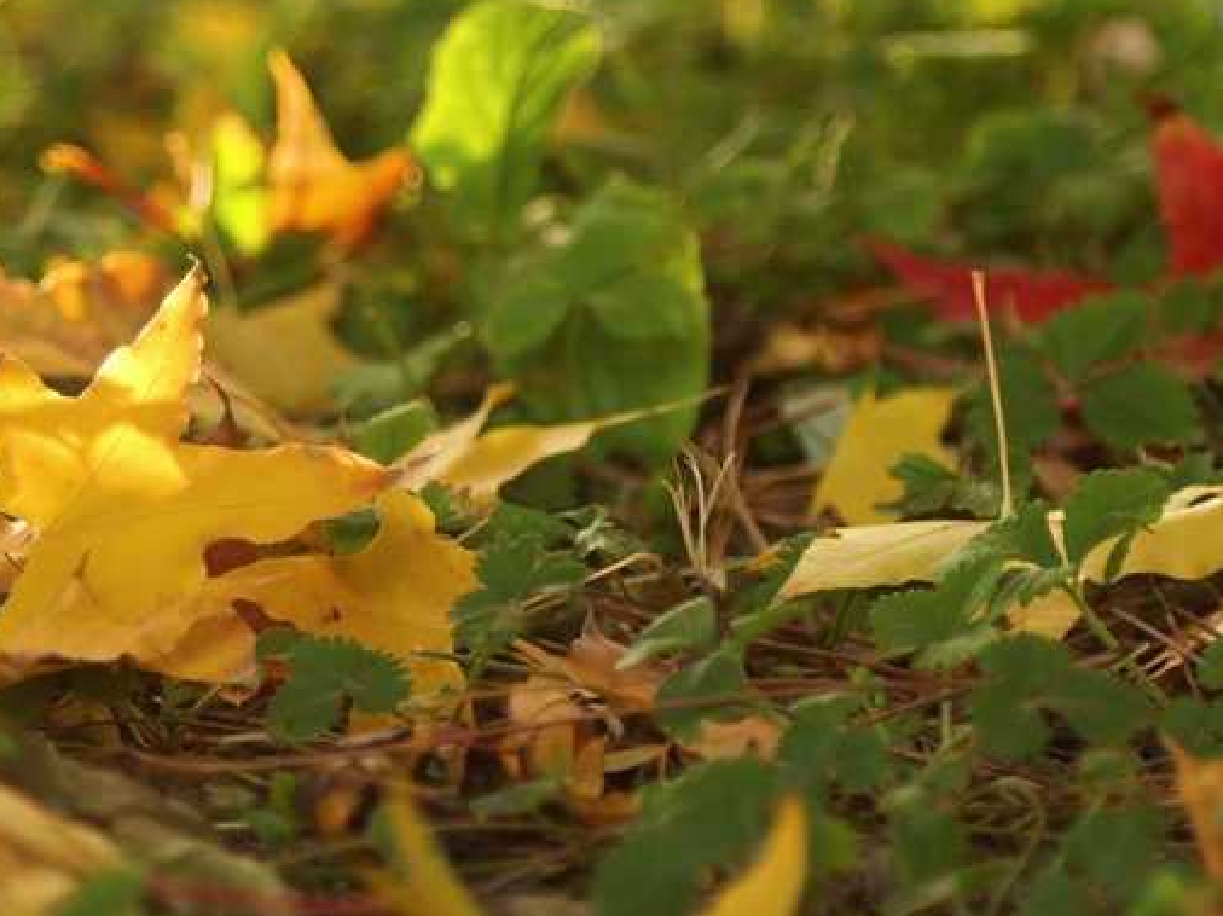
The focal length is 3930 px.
For the log: distance between the red leaf seen at (1190, 221) and the thin dry stick seen at (999, 404)? In cm, please.
Answer:
approximately 8.2 centimeters
How far does the thin dry stick seen at (999, 404) lie from the point of view of this shot? In cm, please.
Answer:
approximately 54.1 centimeters
Tell me the distance from the viewpoint to the red leaf seen at (1190, 221). In cm, please.
Answer:
approximately 60.7 centimeters
